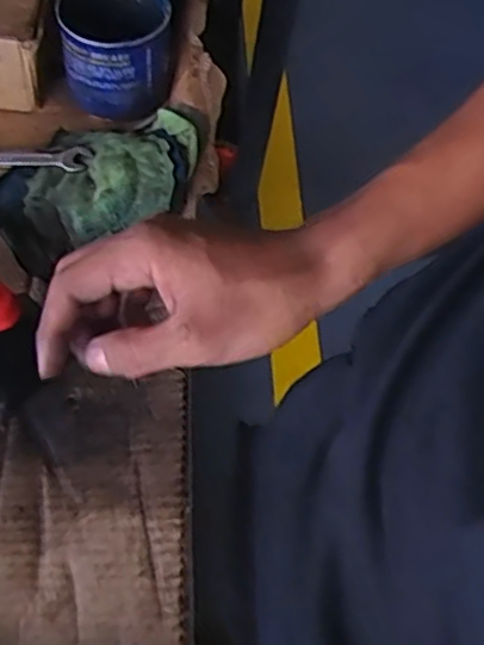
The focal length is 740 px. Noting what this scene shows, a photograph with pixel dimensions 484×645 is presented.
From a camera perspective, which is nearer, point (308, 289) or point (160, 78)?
point (308, 289)

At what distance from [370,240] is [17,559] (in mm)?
309

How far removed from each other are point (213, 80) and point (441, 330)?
17.03 inches

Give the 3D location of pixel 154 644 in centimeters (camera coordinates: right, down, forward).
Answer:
(-5.4, 19.6, 46.1)

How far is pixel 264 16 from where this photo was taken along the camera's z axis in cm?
103.8

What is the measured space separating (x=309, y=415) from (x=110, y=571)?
17.3 centimetres

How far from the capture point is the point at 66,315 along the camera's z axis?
36.4 centimetres

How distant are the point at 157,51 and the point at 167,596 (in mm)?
454

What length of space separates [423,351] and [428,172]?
0.105 m

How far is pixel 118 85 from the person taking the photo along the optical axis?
653mm

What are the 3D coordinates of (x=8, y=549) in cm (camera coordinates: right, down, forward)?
(-15.4, 14.9, 48.8)

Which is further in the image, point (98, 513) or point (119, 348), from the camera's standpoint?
point (98, 513)

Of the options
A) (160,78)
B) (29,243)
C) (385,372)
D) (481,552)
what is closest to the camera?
(481,552)

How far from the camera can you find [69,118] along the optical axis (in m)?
0.689

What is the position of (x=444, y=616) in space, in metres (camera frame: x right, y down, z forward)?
(0.073, 0.107, 0.280)

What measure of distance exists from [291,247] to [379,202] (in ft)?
0.173

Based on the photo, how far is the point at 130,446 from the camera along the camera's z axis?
1.730 ft

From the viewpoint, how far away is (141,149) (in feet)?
2.006

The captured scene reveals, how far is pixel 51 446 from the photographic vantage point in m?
0.525

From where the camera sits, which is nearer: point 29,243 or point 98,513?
point 98,513

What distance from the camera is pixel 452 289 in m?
0.346

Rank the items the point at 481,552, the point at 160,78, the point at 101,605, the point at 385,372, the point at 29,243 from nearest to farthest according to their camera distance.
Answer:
the point at 481,552 < the point at 385,372 < the point at 101,605 < the point at 29,243 < the point at 160,78

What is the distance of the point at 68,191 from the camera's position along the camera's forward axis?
0.613 metres
